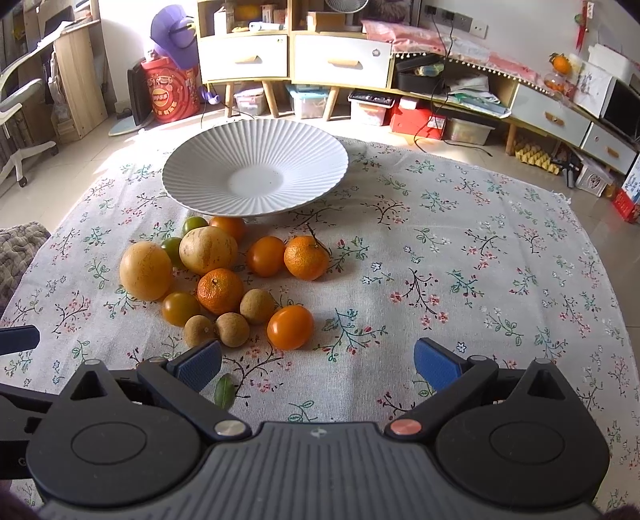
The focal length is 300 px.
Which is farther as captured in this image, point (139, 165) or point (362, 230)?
point (139, 165)

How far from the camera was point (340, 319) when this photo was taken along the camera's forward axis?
0.744 ft

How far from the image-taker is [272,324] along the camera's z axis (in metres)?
0.20

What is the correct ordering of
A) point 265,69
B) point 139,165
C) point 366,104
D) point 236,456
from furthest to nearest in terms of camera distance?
1. point 366,104
2. point 265,69
3. point 139,165
4. point 236,456

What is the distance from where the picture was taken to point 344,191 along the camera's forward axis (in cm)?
32.9

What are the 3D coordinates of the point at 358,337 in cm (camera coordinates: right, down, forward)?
(3.0, 4.9, 21.6)

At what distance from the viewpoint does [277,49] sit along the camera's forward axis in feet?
2.90

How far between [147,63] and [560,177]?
2.05m

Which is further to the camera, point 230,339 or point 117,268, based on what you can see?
point 117,268

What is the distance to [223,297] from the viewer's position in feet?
0.70

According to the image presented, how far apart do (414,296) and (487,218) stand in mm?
170

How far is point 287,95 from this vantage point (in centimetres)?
115.8

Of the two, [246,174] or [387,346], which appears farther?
[246,174]

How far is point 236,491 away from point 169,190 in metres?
0.29

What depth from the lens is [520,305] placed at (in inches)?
9.50

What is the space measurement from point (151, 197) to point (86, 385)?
31.0 cm

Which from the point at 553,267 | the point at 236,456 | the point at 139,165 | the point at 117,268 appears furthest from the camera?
the point at 139,165

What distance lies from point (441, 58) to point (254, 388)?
1.19 meters

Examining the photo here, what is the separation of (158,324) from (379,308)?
18.1 centimetres

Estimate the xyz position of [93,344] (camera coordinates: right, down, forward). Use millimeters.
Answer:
(-192, 63, 197)

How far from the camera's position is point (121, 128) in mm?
1154

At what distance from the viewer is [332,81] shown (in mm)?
982

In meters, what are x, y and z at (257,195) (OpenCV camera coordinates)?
(-0.066, -0.084, 0.314)
